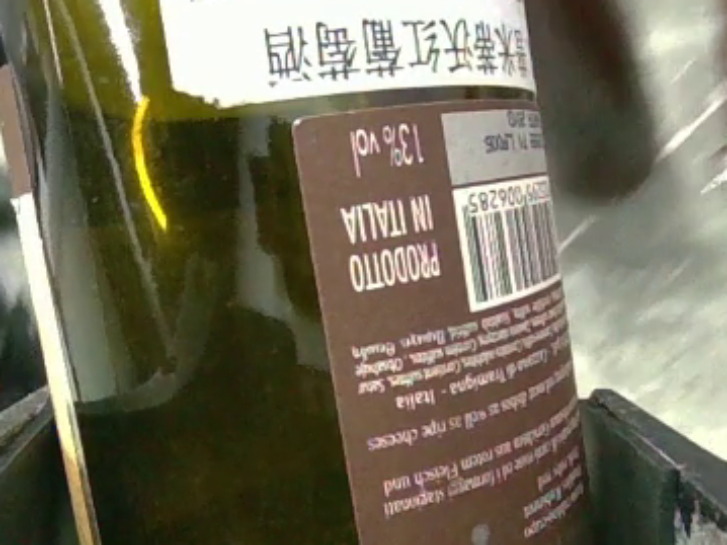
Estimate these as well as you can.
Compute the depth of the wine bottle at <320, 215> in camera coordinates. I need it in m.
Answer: 0.092 metres
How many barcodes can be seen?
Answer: Just one.
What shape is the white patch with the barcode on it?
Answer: It is roughly rectangular.
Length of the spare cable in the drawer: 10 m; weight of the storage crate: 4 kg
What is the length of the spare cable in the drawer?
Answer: 10 m
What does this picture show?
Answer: A dark green glass wine bottle seen up close and upside down, with a brown back label and a white label with Chinese characters, between dark gripper fingers.
